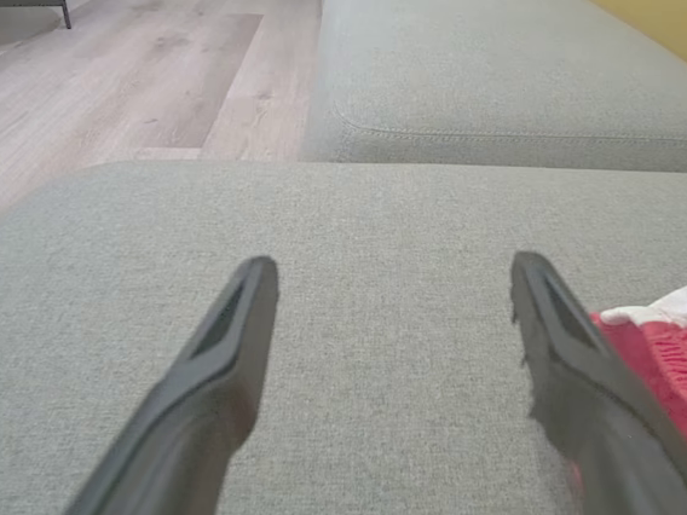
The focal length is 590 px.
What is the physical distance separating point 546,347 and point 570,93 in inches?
25.74

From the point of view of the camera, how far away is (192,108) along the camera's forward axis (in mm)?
1508

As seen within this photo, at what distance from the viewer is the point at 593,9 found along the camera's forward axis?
1.04m

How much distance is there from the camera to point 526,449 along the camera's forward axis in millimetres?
247

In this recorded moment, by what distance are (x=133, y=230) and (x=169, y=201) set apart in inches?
1.71

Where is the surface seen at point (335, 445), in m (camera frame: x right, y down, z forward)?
(-0.003, 0.078, 0.252)

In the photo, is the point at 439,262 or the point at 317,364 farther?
the point at 439,262

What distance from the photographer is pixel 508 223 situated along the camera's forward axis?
1.274ft

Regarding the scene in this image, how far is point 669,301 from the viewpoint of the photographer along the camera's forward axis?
0.23 meters

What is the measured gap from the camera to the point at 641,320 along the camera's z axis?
0.22 metres

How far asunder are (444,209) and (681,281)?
0.15 metres

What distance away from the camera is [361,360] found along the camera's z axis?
288 mm

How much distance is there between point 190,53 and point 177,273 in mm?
1680

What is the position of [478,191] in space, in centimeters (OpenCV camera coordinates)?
(10.0, -4.9, 43.1)

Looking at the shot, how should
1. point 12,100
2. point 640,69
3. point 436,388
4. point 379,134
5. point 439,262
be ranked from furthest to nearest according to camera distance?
point 12,100
point 640,69
point 379,134
point 439,262
point 436,388

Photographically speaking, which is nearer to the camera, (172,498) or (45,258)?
(172,498)

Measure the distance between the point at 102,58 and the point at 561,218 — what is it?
69.45 inches

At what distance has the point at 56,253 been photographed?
1.246 ft

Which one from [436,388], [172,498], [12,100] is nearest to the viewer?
[172,498]

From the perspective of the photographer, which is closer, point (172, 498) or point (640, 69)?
point (172, 498)

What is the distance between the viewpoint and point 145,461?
0.07m

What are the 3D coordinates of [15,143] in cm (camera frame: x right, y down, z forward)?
(-71.7, -25.2, 132.7)

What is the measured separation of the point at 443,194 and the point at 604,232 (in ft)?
0.38
